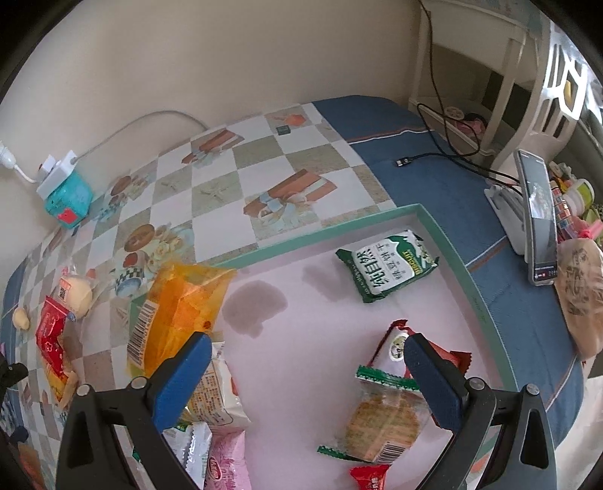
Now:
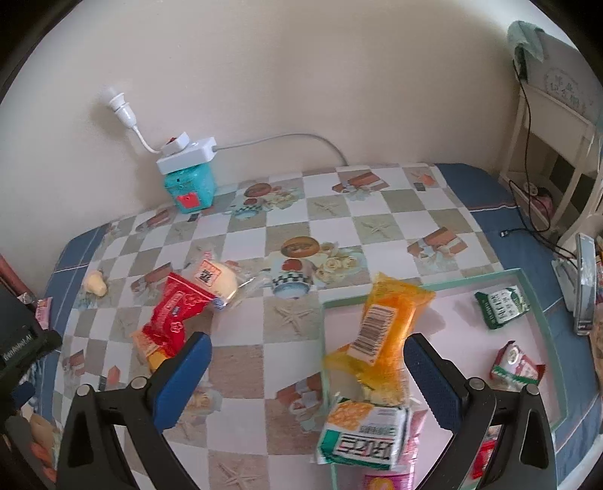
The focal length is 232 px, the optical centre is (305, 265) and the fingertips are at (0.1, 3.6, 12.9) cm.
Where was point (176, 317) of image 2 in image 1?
[45, 337]
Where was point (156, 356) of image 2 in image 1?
[50, 374]
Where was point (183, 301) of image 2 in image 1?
[49, 322]
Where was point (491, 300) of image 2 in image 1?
[357, 260]
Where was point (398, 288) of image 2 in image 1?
[166, 277]
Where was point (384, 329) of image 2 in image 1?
[145, 333]
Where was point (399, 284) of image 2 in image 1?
[170, 269]
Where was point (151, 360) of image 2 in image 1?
[50, 379]
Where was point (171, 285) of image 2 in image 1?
[45, 308]
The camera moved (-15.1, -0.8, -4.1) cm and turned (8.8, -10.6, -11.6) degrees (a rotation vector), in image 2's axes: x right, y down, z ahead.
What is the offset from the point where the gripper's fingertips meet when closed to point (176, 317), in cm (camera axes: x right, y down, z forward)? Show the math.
In image 1: (45, 337)
Lens distortion: too large to triangulate
Depth by eye ≈ 20.6 cm
Right of the camera ≈ -13.1 cm
Down from the camera ≈ 5.3 cm
Offset = (right, down, depth) − fingertips = (-13.1, 5.3, 20.6) − (0.1, 3.6, 12.9) = (-13.2, 1.7, 7.7) cm
Is that point where the fingertips would close? no
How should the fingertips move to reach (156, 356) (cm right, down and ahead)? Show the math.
In image 1: (50, 374)
Lens distortion: too large to triangulate
Depth by eye ≈ 20.4 cm
Right of the camera ≈ -16.5 cm
Down from the camera ≈ 10.0 cm
Offset = (right, down, depth) − fingertips = (-16.5, 10.0, 20.4) − (0.1, 3.6, 12.9) = (-16.6, 6.4, 7.5) cm
Is that point where the fingertips would close? no
